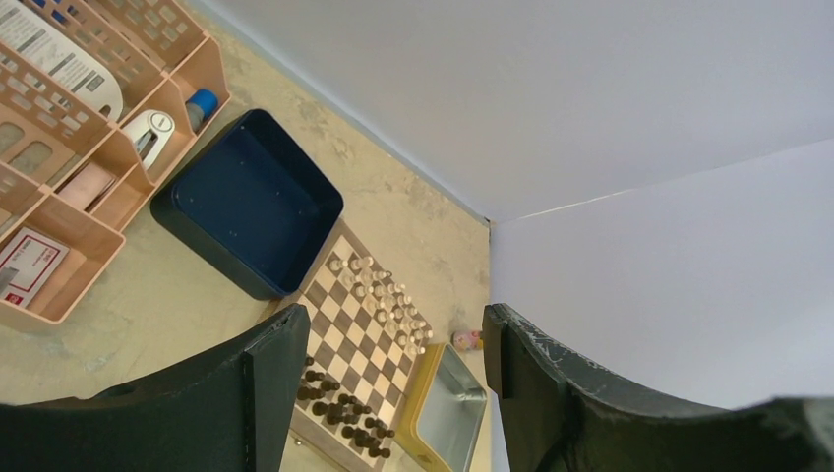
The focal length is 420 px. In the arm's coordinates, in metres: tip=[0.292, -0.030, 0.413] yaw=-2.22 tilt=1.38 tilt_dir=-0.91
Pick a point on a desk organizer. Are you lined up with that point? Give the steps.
Desk organizer: at (99, 27)
Spot straight below the gripper: (48, 379)
Gap right in the picture ≈ -0.071 m (measured parallel to the ground, though from here the point appears right of the landing spot)
Gap up in the picture ≈ 0.302 m
Picture right, in the arm's axes = (cos(yaw), sin(yaw)) = (cos(-2.22), sin(-2.22)) = (-0.605, -0.797)
Picture up, in the arm's axes = (-sin(yaw), cos(yaw)) = (0.797, -0.605)
Move = gap right * picture right + gap up * picture up = -0.071 * (-0.605, -0.797) + 0.302 * (0.797, -0.605) = (0.284, -0.126) m
Target = tip + move = (0.292, -0.030) + (0.284, -0.126) = (0.576, -0.156) m
Length of the move = sqrt(0.284^2 + (-0.126)^2) = 0.311 m
Lined up (within 0.02 m)? 0.311 >= 0.02, so no
